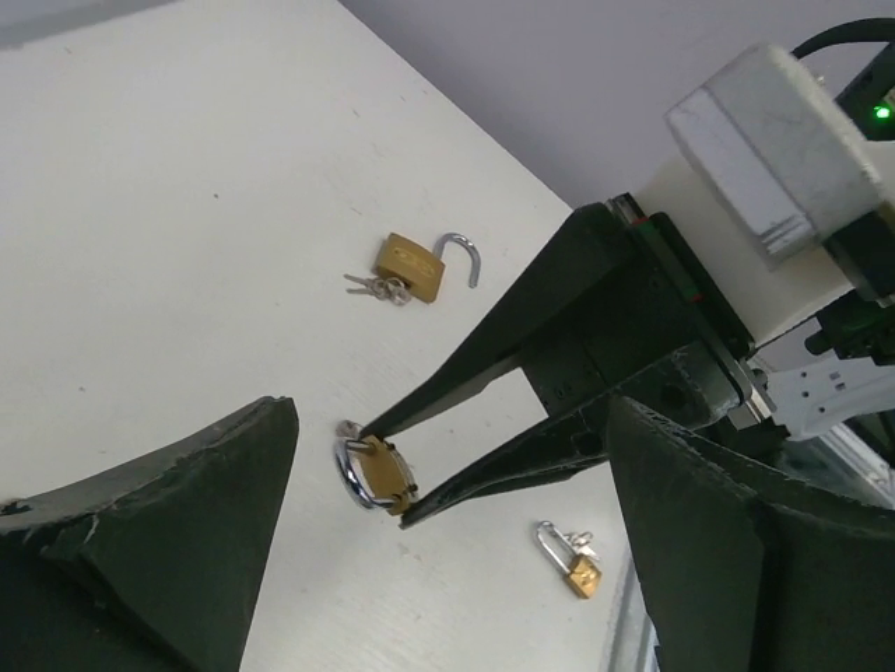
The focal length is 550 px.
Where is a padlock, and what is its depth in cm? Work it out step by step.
Pixel: (582, 574)
Opposite edges: (547, 521), (595, 590)
Size in pixels = sqrt((595 - 547)^2 + (590 - 521)^2) = 84 px
True size ≈ 7.1 cm
Depth = focal length * true size / size in pixels = 550 * 7.1 / 84 = 46.5 cm
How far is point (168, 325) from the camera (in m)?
0.406
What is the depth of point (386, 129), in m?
0.651
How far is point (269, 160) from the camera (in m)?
0.533
